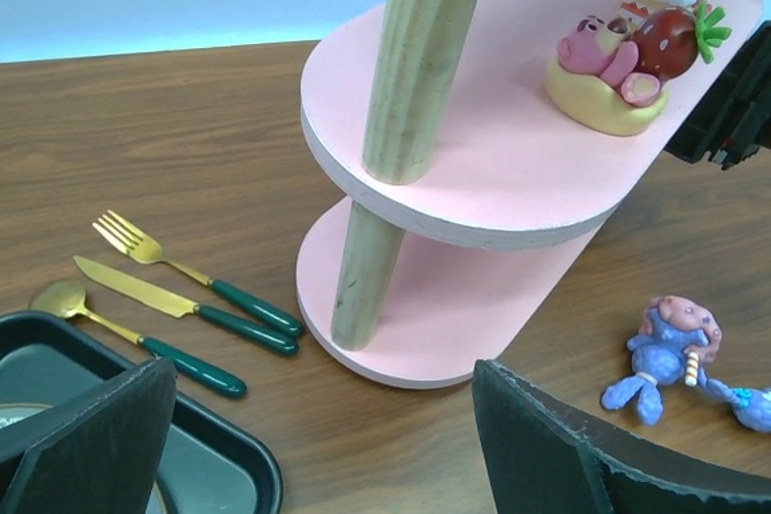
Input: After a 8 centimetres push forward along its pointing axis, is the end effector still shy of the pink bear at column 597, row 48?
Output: Yes.
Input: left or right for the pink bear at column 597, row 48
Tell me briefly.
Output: That's right.
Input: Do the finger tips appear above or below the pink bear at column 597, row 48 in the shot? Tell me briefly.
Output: The finger tips appear below the pink bear at column 597, row 48 in the shot.
